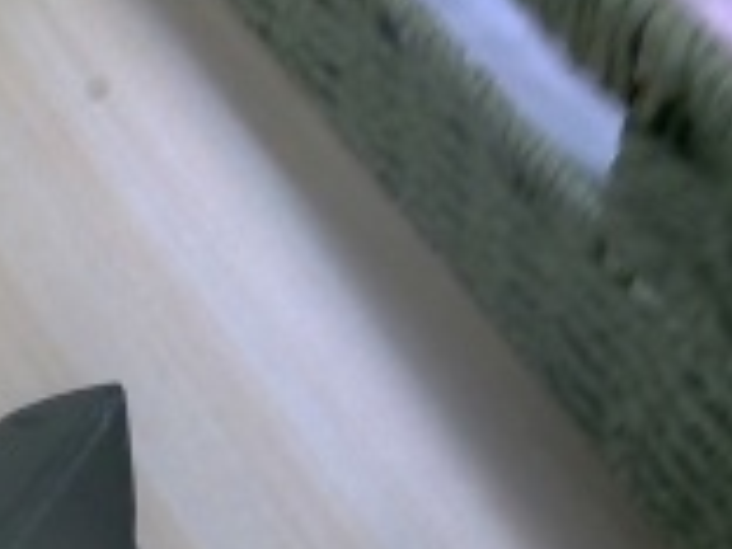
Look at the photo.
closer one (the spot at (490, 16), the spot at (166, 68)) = the spot at (490, 16)
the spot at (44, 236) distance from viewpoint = 0.249 m
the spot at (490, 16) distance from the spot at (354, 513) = 0.113 m
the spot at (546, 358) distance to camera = 0.209 m
